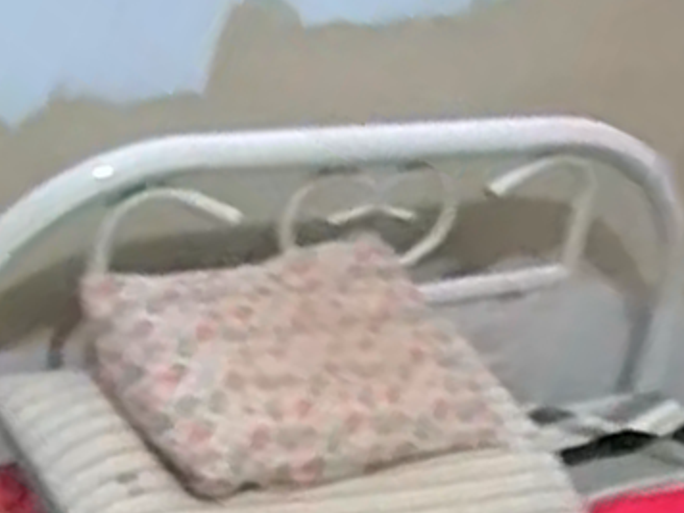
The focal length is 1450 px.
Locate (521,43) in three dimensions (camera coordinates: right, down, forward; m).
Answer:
(0.266, -0.314, 2.197)

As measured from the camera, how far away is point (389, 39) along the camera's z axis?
209.4 cm

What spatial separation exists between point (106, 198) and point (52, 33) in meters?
0.309

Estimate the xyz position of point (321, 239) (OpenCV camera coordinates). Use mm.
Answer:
(-27, -22, 1914)

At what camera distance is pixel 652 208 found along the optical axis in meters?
2.258

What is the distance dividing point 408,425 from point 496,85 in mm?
668

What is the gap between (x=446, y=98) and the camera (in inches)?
85.97

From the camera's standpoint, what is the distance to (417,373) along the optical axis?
6.004ft

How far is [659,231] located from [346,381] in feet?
2.613

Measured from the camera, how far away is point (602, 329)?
2527mm

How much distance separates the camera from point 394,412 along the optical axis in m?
1.750

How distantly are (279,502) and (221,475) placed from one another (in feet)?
0.296

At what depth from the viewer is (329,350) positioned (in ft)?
5.788

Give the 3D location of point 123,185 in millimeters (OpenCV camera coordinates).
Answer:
(-262, -84, 1749)

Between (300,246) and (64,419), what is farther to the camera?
(300,246)

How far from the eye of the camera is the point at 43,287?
188.8cm

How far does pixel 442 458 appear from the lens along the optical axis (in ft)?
5.859

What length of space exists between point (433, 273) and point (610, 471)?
40.4 cm

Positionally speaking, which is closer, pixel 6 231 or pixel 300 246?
pixel 6 231

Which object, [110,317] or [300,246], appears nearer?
[110,317]

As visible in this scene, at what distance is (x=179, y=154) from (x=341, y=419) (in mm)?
382
